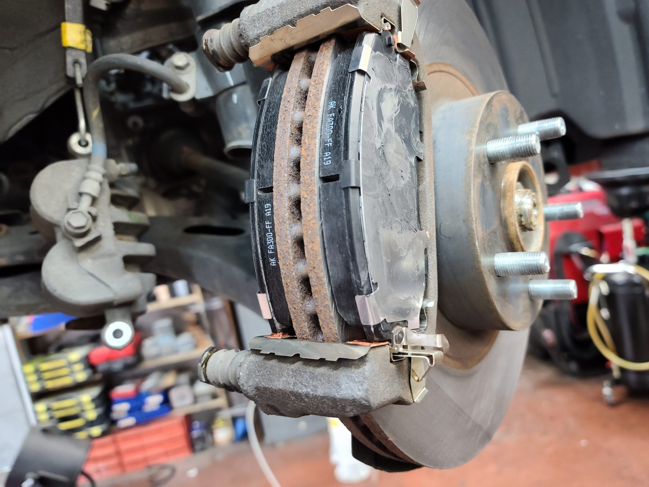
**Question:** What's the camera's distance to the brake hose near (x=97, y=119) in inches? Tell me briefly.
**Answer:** Measured from the camera, the brake hose near (x=97, y=119) is 12.2 inches away.

